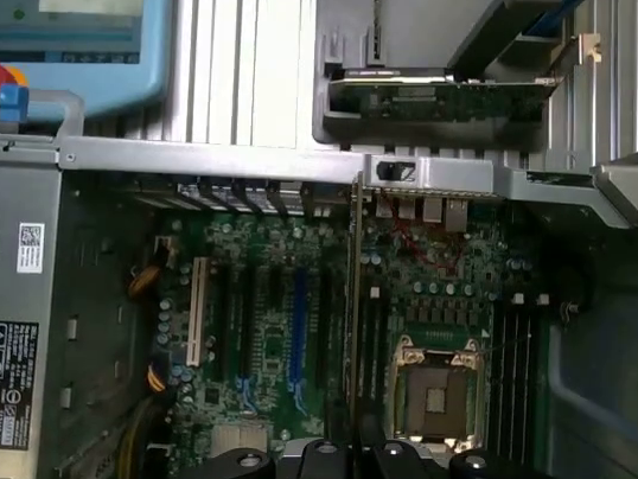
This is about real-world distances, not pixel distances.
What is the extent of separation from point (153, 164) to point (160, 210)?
0.515 feet

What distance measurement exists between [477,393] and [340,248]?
16.3 centimetres

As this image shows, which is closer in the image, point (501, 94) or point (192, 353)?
point (501, 94)

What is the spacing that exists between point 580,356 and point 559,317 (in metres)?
0.038

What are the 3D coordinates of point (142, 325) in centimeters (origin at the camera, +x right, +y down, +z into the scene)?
(-13.9, 6.8, 36.7)

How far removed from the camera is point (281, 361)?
0.384 m

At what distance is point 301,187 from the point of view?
0.270 meters

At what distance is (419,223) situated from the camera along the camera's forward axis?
39.0 cm

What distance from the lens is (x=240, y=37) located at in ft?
1.366

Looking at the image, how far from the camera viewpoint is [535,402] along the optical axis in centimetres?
38.4

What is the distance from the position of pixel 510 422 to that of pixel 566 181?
0.729 ft

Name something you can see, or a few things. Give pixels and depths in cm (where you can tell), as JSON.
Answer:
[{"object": "green motherboard", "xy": [256, 338], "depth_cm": 38.5}, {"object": "teach pendant", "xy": [55, 17], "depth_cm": 37.6}, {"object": "ram", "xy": [356, 302]}]

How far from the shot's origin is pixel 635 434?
28.3 centimetres

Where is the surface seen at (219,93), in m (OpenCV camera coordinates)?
(-0.088, -0.130, 0.412)

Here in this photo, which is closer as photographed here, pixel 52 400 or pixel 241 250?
pixel 52 400

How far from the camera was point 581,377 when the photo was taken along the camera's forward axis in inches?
13.64

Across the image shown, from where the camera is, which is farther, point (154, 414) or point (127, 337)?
point (127, 337)

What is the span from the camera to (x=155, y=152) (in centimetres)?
23.6
